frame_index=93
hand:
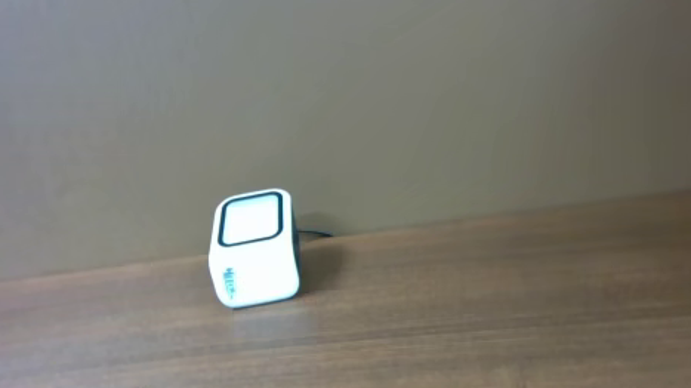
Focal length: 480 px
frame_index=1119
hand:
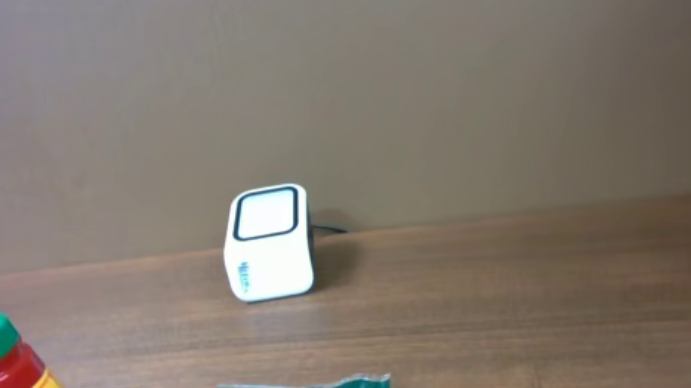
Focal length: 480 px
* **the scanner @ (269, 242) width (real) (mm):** 96
